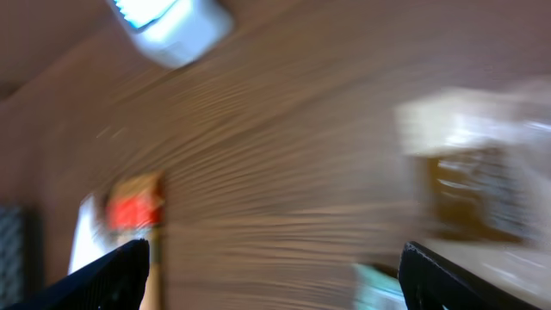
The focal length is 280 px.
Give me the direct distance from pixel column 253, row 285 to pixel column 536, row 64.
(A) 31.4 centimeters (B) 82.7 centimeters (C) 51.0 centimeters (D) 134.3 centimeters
(A)
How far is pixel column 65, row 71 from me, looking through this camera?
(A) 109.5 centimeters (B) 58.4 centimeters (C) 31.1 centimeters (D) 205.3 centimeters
(B)
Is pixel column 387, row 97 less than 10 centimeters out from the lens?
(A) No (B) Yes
(A)
